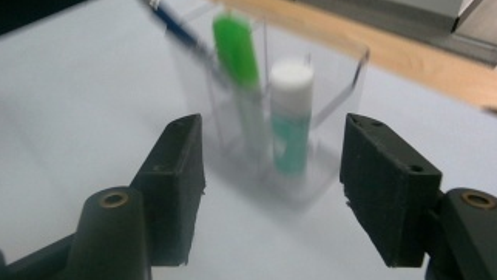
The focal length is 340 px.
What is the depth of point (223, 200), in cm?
25.0
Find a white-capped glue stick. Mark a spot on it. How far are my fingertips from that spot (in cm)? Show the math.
Where the fingertips would meet: pixel (269, 141), depth ≈ 11.2 cm
White-capped glue stick: pixel (292, 73), depth ≈ 22.6 cm
Ahead = object depth - fingertip depth = 22.6 - 11.2 = 11.4 cm
Right of the fingertips ≈ 2.4 cm
Down from the fingertips ≈ -3.9 cm
Straight-line distance = √(ahead² + right² + down²) = √(11.4² + 2.4² + (-3.9)²) = 12.3 cm
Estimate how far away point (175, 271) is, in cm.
21.5
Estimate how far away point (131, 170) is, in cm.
27.9
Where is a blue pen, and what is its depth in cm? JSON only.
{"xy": [206, 53], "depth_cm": 21.3}
